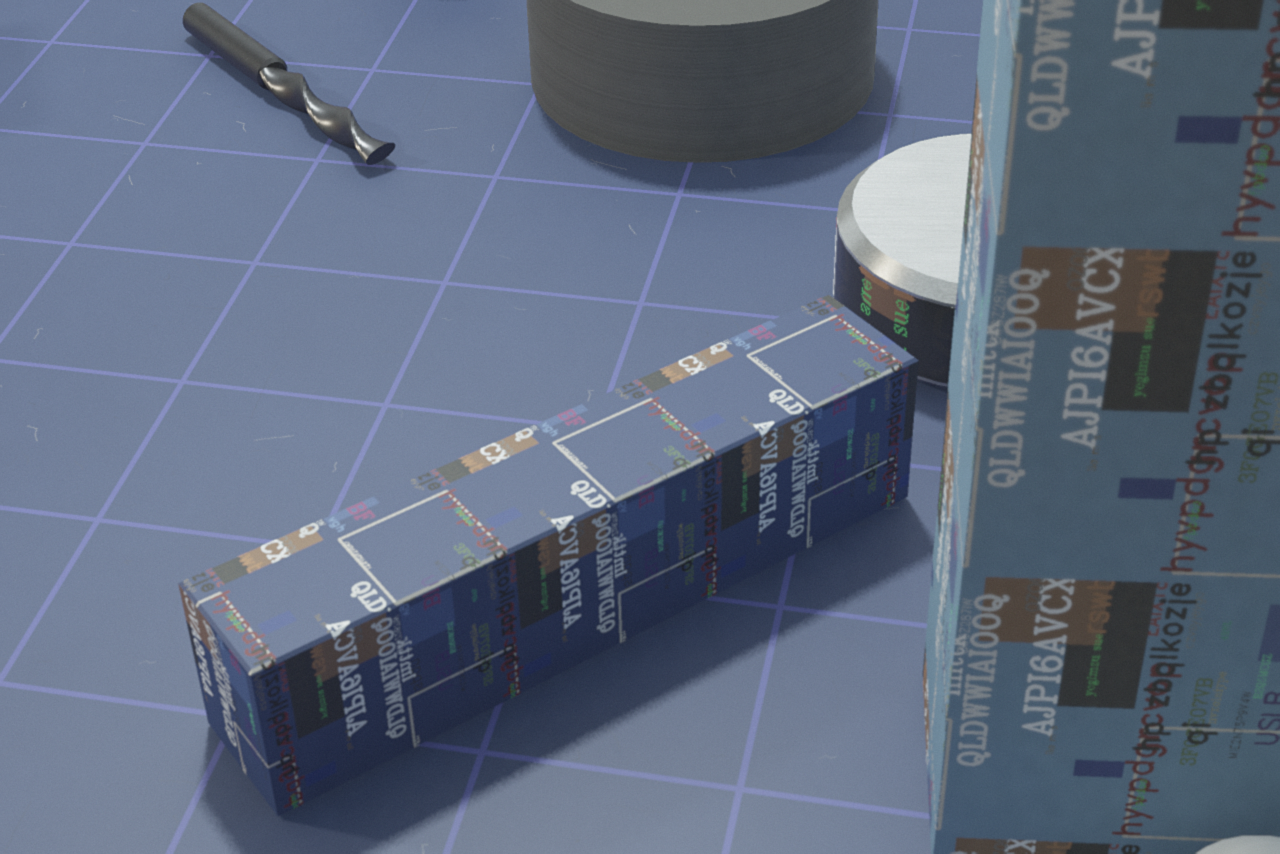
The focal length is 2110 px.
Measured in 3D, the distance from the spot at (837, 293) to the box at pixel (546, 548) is 6.2 inches.
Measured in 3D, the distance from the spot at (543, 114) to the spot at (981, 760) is 13.0 inches.
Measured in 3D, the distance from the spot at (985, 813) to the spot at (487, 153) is 12.4 inches.
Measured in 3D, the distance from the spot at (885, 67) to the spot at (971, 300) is 13.3 inches.
